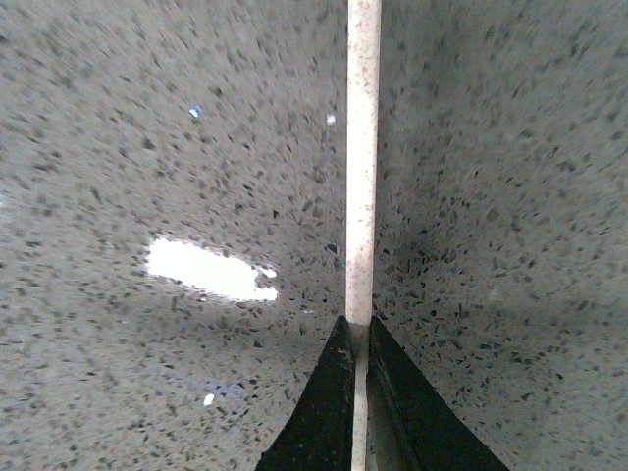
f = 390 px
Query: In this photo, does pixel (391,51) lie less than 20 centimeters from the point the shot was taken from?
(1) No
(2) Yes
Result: (2) Yes
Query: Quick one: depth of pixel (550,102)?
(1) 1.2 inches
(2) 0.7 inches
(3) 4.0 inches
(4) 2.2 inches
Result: (3) 4.0 inches
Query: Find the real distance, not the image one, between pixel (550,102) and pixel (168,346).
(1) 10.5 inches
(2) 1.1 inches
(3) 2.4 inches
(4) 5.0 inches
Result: (4) 5.0 inches
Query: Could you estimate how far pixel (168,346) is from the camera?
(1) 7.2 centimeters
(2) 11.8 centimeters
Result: (2) 11.8 centimeters
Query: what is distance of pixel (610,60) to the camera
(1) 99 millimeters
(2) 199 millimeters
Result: (1) 99 millimeters
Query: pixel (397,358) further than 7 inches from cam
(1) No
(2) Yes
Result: (1) No
